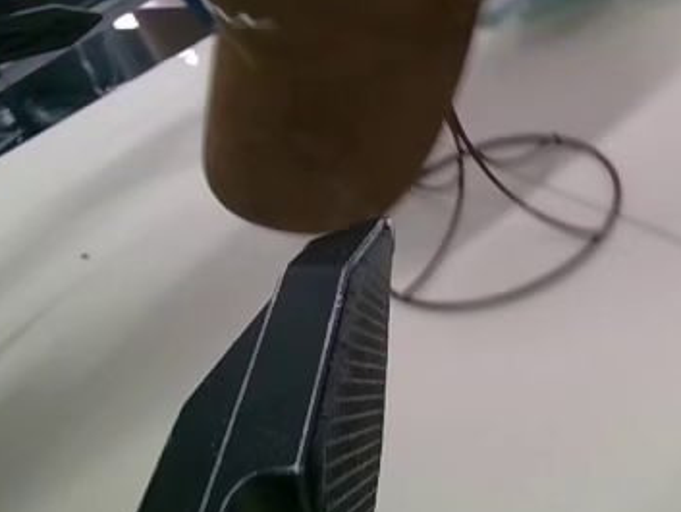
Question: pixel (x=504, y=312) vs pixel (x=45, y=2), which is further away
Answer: Pixel (x=45, y=2) is deeper.

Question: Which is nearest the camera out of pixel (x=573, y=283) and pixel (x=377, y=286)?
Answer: It's pixel (x=377, y=286).

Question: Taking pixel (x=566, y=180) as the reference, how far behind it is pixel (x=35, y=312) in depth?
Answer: 0.150 m more distance.

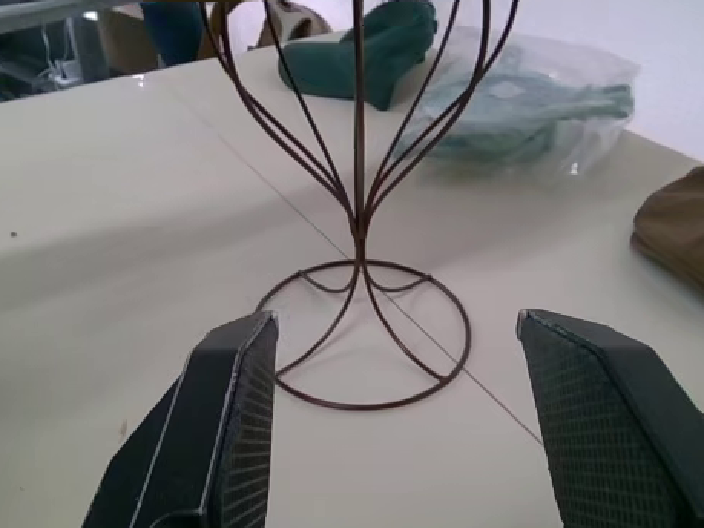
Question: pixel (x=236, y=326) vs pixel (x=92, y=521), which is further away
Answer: Pixel (x=236, y=326) is deeper.

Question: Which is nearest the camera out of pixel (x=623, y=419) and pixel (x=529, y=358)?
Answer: It's pixel (x=623, y=419).

